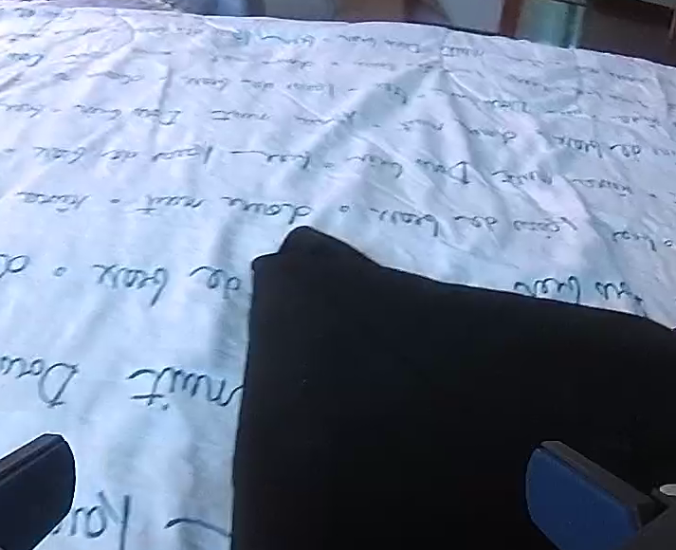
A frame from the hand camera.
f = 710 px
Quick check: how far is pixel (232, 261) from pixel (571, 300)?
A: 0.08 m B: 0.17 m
B
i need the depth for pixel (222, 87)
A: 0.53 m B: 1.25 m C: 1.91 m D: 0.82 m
A
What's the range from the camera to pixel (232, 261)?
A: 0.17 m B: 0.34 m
B
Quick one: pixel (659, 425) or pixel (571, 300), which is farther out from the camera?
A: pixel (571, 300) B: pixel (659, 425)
A
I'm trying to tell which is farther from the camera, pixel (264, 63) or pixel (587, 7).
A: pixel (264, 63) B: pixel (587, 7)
B
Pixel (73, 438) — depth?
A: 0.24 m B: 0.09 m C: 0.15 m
A
